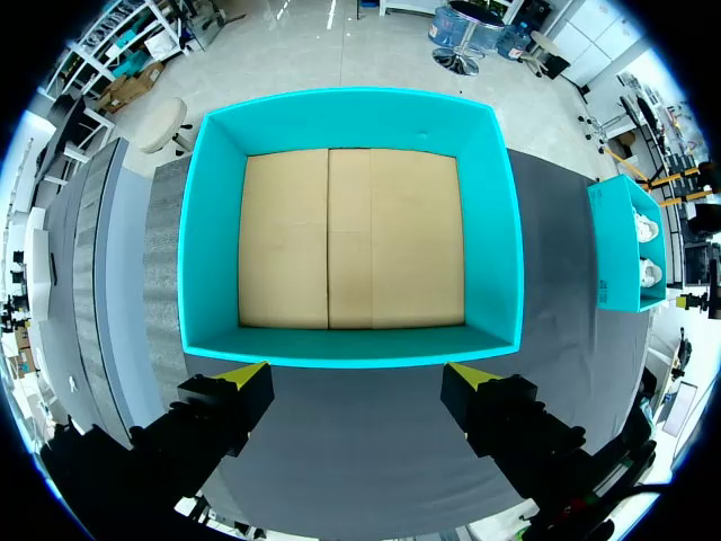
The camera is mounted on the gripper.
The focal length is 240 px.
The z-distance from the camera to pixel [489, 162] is twenty-four centimetres.
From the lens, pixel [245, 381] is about seven centimetres away.
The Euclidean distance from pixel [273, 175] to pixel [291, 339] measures twenty-five centimetres.
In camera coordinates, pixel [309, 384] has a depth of thirty-four centimetres.
